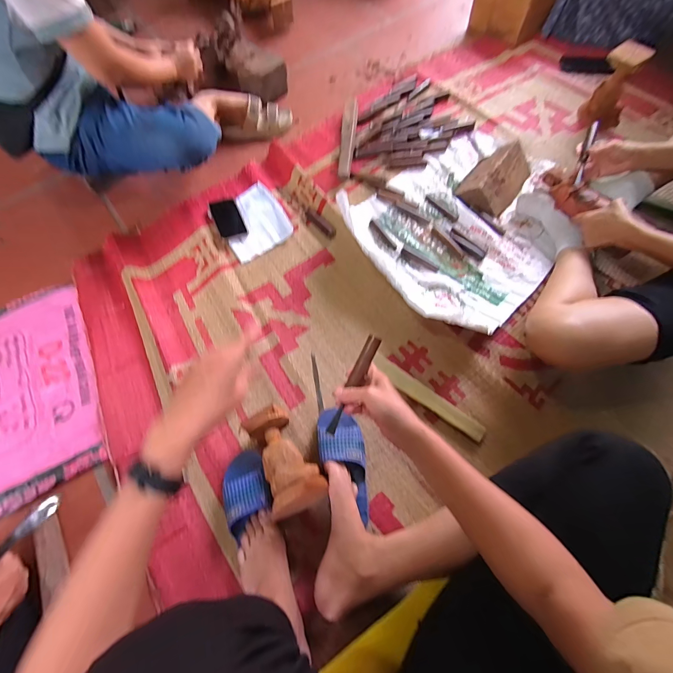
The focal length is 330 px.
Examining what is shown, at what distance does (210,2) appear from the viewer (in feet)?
4.548

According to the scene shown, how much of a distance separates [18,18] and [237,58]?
0.594 meters

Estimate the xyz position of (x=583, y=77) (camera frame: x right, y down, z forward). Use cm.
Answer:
(79.7, -83.5, 106.7)

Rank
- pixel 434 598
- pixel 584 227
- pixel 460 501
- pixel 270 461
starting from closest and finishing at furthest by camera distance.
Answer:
1. pixel 460 501
2. pixel 434 598
3. pixel 270 461
4. pixel 584 227

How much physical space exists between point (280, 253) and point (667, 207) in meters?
1.010

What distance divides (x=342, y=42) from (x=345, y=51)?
0.065 m

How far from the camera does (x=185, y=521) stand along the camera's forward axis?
59.5cm

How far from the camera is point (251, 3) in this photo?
1.289 metres

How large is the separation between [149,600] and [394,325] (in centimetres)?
67.1

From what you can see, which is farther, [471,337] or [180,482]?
[471,337]

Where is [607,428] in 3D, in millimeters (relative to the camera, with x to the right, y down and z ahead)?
(536, 182, 653)

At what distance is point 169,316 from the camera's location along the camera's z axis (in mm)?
784

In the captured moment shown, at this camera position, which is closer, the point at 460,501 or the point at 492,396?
the point at 460,501

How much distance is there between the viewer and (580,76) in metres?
1.073

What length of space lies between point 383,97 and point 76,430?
4.096 feet

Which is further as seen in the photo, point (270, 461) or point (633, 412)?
point (633, 412)

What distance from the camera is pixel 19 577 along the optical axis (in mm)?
520

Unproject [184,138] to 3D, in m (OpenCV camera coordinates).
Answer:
(-0.331, -0.433, 0.723)

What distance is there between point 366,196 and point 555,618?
890 millimetres

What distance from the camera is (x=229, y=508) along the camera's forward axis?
56.9 centimetres

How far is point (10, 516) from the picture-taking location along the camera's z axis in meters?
0.614

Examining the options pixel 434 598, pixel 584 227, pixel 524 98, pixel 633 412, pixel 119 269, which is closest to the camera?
pixel 434 598

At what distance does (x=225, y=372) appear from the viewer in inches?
14.40
